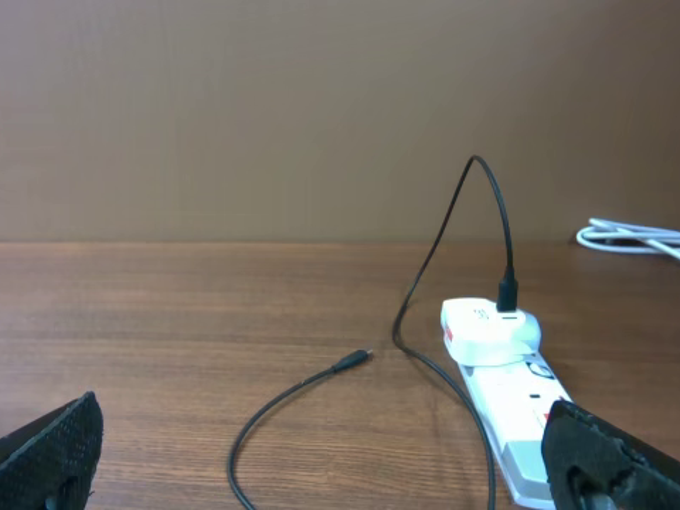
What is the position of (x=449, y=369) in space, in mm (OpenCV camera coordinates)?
(92, 96, 392)

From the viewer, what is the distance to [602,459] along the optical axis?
77 millimetres

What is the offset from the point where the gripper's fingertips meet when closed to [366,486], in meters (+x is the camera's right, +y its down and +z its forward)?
(0.020, 0.112, 0.195)

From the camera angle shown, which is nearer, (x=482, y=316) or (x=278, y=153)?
(x=482, y=316)

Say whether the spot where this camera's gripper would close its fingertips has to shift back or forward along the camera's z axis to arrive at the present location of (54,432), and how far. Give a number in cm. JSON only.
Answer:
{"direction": "back", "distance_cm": 1.8}

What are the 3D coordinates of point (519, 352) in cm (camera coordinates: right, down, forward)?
(13.5, 7.3, 35.1)

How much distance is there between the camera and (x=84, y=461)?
8.6 centimetres

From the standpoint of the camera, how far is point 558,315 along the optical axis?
466 millimetres

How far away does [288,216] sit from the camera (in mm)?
621

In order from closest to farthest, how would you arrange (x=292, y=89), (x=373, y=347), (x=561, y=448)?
(x=561, y=448) → (x=373, y=347) → (x=292, y=89)

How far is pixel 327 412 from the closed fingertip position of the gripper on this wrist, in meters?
0.267

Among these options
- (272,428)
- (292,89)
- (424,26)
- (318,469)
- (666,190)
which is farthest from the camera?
(666,190)

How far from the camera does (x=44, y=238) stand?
644 mm

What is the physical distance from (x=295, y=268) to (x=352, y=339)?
0.522 feet

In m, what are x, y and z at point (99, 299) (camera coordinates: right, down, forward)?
(-0.267, 0.050, 0.498)

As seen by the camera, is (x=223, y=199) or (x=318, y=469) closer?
(x=318, y=469)

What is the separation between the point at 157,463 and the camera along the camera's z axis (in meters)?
0.304

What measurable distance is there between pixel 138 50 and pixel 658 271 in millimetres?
666

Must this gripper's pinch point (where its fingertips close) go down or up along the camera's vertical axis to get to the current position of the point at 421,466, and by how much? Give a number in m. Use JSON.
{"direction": "down", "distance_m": 0.105}

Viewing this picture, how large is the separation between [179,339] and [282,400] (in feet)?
0.444

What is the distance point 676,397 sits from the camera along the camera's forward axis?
361 mm

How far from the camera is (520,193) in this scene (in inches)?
23.63

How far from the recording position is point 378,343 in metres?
0.425

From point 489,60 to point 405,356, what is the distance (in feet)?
1.162

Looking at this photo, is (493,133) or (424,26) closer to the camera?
(424,26)

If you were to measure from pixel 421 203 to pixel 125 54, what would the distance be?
407mm

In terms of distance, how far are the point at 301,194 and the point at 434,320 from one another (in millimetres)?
253
